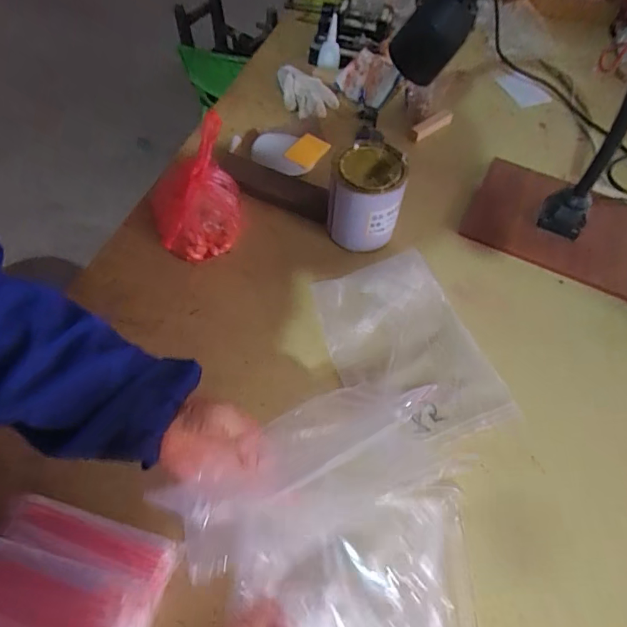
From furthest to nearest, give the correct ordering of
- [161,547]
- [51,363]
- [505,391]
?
1. [505,391]
2. [161,547]
3. [51,363]

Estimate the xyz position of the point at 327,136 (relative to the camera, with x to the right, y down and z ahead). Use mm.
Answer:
(26, -329, 837)

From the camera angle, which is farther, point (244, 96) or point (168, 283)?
point (244, 96)

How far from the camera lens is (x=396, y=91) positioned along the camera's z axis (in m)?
0.862

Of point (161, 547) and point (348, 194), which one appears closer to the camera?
point (161, 547)

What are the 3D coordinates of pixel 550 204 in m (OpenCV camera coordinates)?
(0.369, -0.169, 0.697)

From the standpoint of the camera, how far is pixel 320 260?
675 mm

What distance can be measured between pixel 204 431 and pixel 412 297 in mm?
354

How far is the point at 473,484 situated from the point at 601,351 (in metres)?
0.258

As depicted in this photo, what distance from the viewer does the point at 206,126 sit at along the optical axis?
2.062 ft

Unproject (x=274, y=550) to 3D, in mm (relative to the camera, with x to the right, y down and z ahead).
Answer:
(-36, 216, 409)

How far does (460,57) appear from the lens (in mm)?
965

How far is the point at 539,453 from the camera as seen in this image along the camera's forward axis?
0.546 metres

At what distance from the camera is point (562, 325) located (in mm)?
620

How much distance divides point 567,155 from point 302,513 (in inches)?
30.12

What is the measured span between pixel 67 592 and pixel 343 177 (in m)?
0.542

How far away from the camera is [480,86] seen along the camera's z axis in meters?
0.887

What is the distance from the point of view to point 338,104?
0.841 meters

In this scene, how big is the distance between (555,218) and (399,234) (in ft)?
0.770

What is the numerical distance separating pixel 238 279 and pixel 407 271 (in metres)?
0.244

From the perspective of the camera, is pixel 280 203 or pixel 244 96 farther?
pixel 244 96

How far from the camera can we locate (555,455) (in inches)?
21.53

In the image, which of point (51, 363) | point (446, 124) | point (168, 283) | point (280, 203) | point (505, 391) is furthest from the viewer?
point (446, 124)
